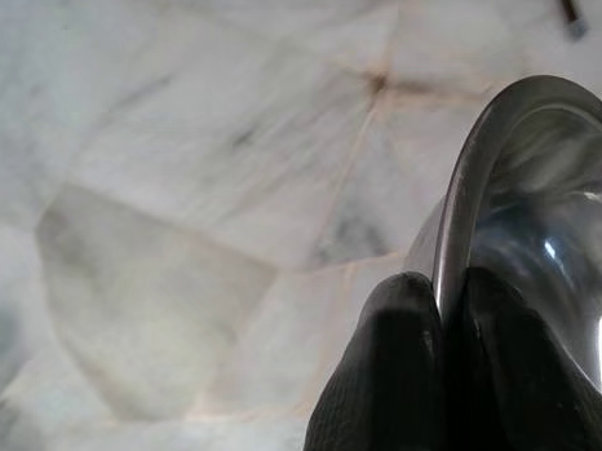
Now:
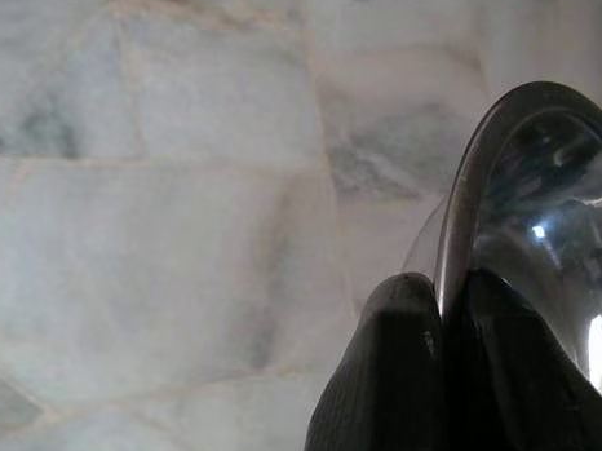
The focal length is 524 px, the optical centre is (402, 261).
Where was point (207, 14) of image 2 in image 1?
[452, 96]
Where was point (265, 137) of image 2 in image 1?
hidden
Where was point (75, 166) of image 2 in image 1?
[385, 259]
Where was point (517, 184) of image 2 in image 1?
moved
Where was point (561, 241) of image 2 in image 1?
moved
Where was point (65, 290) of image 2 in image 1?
hidden
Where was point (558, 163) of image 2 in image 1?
moved
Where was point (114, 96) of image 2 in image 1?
[399, 191]
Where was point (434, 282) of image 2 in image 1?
on the gripper
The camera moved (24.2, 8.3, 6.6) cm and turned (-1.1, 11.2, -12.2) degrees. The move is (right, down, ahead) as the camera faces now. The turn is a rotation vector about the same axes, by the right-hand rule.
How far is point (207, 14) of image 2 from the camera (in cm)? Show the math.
In image 1: (452, 96)
Lens distortion: small
With the camera's turn undone = (452, 96) rotated by (1.1, -11.2, 12.2) degrees = (385, 89)
Disparity in x = 385 - 207 = 178 px
Pixels from centre = 385 - 402 = -17 px
Depth = (focal length * move right - pixels from centre * move ahead) / disparity = (524 * 24.2 - (-17) * 6.6) / 178 = (12680.8 - (-112.2)) / 178 = 12793 / 178 = 71.9 cm
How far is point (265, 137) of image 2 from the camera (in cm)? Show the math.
In image 1: hidden, so can't triangulate
Estimated depth ~ 69.5 cm
